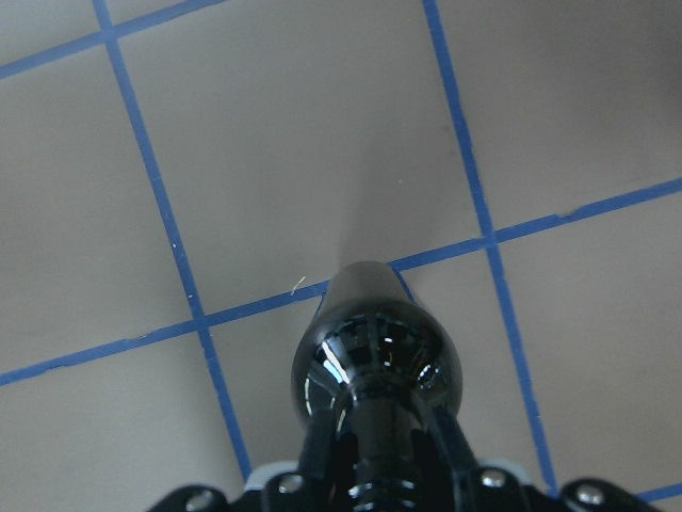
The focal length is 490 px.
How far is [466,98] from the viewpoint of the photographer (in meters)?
0.38

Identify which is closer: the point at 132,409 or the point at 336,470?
the point at 336,470

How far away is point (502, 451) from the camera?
40.4 centimetres

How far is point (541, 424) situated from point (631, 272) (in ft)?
0.46

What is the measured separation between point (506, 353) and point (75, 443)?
37.5cm

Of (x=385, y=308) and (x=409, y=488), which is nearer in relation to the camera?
(x=409, y=488)

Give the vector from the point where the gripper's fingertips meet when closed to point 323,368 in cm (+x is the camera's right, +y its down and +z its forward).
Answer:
(-2.0, -1.4, 3.6)

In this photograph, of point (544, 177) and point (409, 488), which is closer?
point (409, 488)

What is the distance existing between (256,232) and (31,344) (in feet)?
0.72

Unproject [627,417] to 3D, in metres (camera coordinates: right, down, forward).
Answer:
(0.226, 0.133, 0.396)

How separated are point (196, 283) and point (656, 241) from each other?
0.36 meters

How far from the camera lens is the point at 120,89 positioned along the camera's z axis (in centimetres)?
39.0

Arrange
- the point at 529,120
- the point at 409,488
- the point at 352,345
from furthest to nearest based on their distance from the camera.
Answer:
the point at 529,120 → the point at 352,345 → the point at 409,488

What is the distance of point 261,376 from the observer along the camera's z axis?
0.41 meters

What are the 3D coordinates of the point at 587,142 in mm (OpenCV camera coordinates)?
(183, -84, 375)

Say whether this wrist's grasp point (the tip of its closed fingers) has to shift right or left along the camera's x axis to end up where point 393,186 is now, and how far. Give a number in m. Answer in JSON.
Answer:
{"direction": "right", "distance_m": 0.026}

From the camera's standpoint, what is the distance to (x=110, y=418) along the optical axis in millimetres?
421

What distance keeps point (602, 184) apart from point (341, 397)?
0.986ft

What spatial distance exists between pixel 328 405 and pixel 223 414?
25.6 cm

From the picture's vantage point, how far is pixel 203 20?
14.97 inches

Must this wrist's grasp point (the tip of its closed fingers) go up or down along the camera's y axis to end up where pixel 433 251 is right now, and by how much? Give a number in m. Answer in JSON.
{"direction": "up", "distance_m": 0.061}

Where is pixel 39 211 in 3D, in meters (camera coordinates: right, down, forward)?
(-0.253, -0.034, 0.404)

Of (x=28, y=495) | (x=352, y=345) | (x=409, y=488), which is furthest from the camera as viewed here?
(x=28, y=495)

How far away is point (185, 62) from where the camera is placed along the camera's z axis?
0.38 meters

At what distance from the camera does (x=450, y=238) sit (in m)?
0.39

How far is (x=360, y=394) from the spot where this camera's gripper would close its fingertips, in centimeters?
1.5

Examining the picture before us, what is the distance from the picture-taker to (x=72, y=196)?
401 millimetres
